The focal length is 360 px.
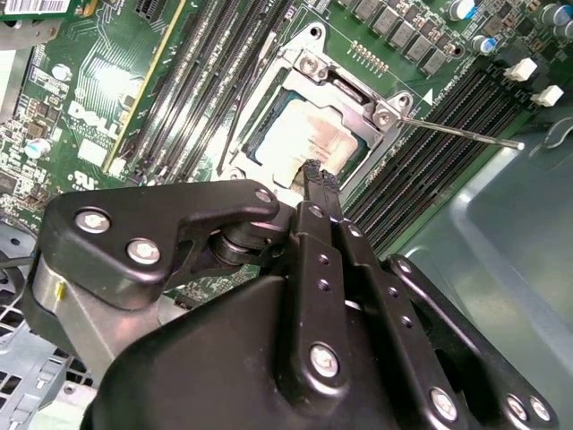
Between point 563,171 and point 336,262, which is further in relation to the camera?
point 563,171

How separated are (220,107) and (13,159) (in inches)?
4.75

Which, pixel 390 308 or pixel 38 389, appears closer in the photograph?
pixel 390 308

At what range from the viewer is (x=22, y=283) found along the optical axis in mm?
224

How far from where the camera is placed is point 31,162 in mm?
195

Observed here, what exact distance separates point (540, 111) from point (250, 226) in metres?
0.17

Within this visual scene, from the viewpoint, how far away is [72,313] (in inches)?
2.69

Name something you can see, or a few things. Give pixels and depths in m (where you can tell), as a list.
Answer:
- cpu (301,135): 0.181 m
- thin socket lever (461,133)

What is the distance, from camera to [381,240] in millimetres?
222

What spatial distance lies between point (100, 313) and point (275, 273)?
5.1 cm

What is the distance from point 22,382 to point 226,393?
230mm

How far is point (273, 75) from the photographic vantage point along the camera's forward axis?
172mm

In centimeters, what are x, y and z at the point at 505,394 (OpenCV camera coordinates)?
(5.0, 4.1, 8.0)

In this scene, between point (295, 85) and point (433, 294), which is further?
point (295, 85)

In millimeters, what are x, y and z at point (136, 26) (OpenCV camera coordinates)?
(-68, -86, 162)

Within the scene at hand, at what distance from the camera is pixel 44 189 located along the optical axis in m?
0.20

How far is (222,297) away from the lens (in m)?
0.08

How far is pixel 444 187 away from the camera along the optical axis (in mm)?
201
